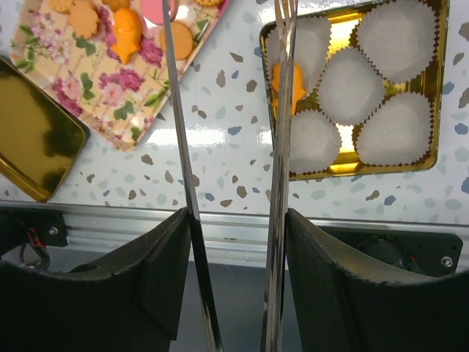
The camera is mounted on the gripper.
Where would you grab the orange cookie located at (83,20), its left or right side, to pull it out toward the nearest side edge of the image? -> Left.
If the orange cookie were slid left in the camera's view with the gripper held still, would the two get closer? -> No.
